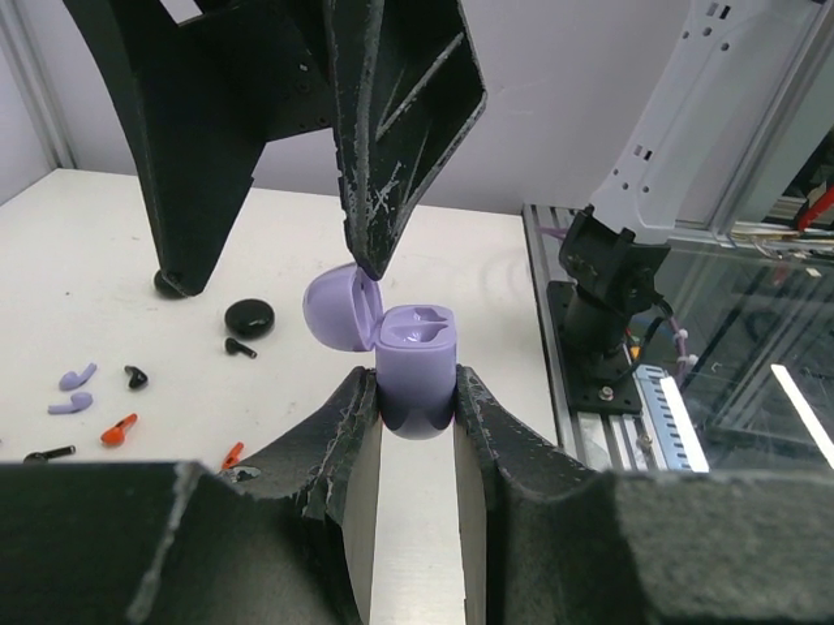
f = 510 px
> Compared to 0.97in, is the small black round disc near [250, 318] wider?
Yes.
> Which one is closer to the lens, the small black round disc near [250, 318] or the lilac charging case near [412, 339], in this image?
Going with the lilac charging case.
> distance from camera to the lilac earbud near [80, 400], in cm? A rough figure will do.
Close to 43cm.
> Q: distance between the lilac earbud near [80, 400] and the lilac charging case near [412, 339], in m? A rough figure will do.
About 0.42m apart.
